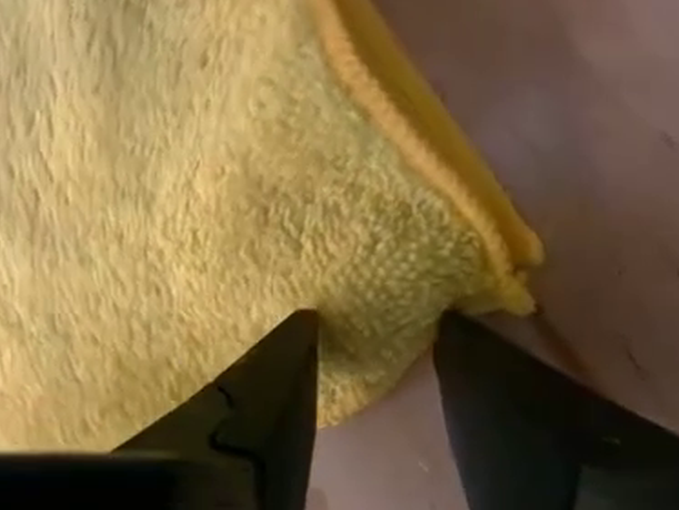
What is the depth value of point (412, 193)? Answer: 9.3 centimetres.
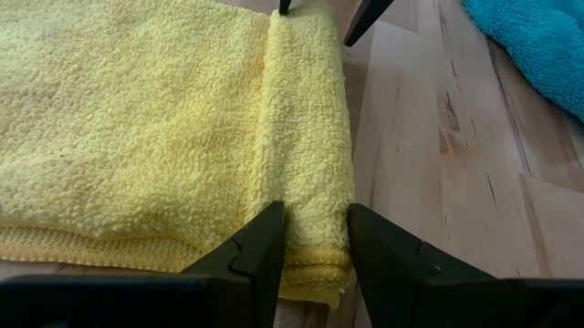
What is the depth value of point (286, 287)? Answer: 9.8 centimetres.
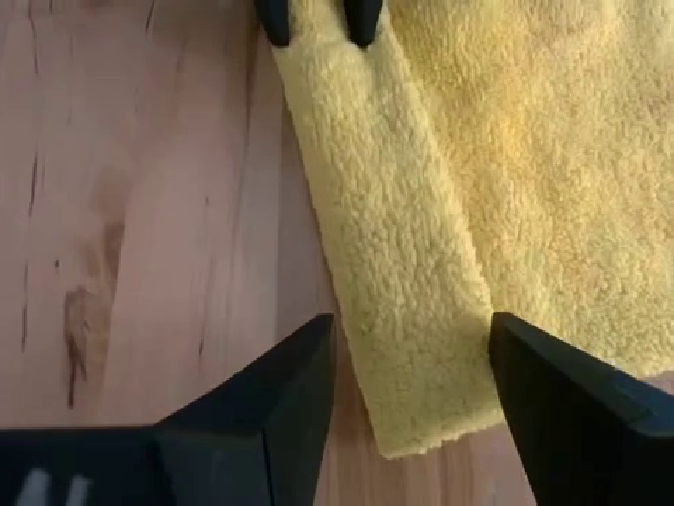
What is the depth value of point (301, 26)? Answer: 14.8 centimetres.
